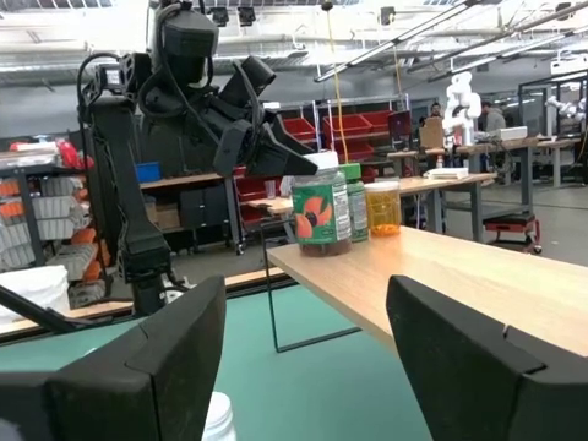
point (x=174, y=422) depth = 2.6 inches
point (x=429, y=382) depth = 3.4 inches
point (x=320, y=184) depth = 17.8 inches
